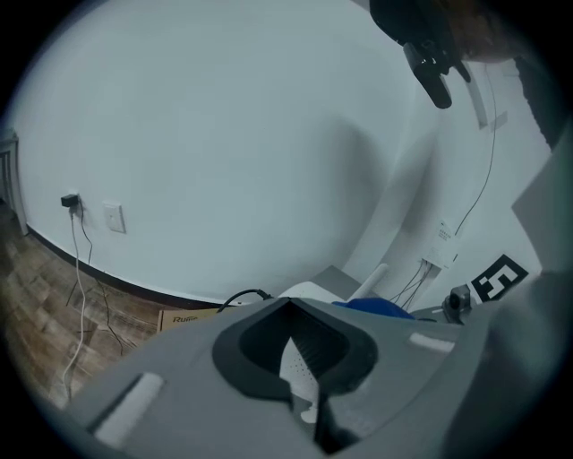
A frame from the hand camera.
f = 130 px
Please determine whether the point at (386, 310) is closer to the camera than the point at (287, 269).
Yep.

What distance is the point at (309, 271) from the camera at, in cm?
48.2 cm.

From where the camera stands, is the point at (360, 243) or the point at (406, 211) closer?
The point at (406, 211).

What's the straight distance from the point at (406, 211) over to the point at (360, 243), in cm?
20.0 cm.

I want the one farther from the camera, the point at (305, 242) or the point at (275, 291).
The point at (275, 291).

